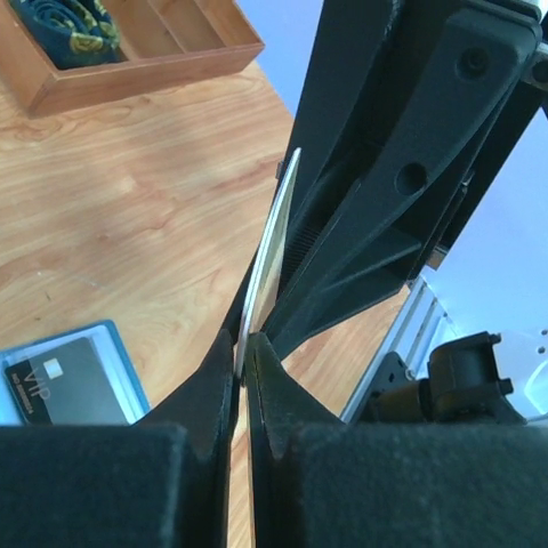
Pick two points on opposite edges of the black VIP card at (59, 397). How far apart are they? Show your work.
Actual size ~ 5.4 cm
Edges: (21, 413), (107, 379)
Size in pixels = sqrt((107 - 21)**2 + (413 - 379)**2) = 92 px
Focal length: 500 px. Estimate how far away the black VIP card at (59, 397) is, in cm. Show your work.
Distance from the camera = focal length * actual size / size in pixels = 500 * 5.4 / 92 = 29.3 cm
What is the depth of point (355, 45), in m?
0.14
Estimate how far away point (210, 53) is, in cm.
52.5
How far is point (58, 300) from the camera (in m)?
0.34
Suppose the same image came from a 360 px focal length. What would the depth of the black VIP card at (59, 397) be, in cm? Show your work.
Distance from the camera = focal length * actual size / size in pixels = 360 * 5.4 / 92 = 21.1 cm
